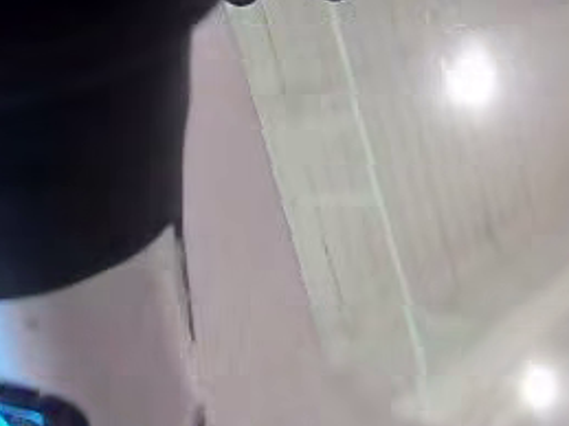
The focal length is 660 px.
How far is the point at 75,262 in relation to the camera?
6.6cm

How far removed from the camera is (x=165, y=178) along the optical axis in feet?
0.231

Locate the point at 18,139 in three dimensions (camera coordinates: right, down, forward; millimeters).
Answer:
(-23, -6, 56)

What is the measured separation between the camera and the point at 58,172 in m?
0.059

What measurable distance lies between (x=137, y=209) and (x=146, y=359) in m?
0.018

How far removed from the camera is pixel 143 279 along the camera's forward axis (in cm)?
7.0

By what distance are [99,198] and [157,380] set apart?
0.97 inches

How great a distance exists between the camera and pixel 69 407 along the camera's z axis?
0.236 feet

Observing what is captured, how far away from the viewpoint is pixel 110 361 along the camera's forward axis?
72 mm

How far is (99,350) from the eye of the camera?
0.071m

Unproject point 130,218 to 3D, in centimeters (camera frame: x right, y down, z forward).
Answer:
(-1.6, 0.0, 6.7)

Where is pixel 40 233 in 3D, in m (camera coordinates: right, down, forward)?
(-0.023, 0.002, 0.062)

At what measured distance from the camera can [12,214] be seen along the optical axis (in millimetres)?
60

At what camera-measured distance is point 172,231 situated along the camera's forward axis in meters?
0.076
